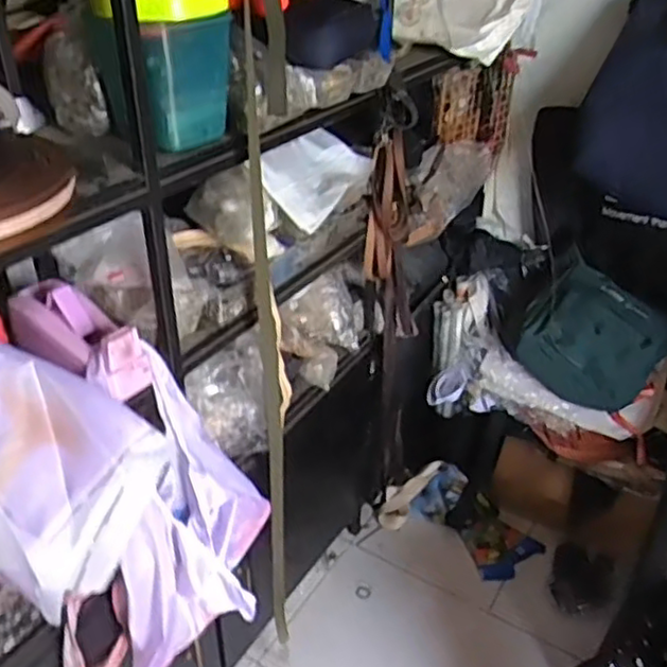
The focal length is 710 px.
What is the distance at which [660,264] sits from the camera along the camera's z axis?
156.7cm

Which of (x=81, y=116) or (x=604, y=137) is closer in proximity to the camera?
(x=81, y=116)

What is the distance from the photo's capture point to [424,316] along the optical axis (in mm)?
1744

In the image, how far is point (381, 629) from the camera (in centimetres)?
162.4

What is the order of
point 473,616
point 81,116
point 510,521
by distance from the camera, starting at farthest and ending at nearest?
point 510,521 → point 473,616 → point 81,116

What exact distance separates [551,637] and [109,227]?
1299mm

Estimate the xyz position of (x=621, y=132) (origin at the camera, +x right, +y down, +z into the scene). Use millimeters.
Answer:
(605, -422, 1450)

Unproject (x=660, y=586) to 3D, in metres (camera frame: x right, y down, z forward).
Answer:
(0.608, 0.473, 1.272)

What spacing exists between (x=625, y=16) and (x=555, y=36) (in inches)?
5.59

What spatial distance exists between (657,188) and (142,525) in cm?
120.9

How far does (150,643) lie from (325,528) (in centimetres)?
83.9

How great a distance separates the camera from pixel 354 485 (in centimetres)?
188.1

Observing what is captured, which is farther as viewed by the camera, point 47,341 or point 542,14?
point 542,14

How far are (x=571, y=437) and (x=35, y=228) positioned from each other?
4.351 ft

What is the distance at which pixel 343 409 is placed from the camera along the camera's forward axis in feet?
5.765

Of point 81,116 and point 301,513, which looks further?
point 301,513

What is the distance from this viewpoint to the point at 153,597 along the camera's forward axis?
3.308 ft

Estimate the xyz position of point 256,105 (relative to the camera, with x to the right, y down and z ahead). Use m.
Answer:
(-0.097, -0.289, 0.914)

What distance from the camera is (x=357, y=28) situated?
904 millimetres

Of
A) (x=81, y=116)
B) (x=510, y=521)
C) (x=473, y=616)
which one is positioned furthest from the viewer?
(x=510, y=521)

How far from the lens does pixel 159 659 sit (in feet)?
3.416

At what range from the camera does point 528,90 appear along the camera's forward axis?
5.027 ft

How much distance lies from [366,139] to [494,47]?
30.2cm
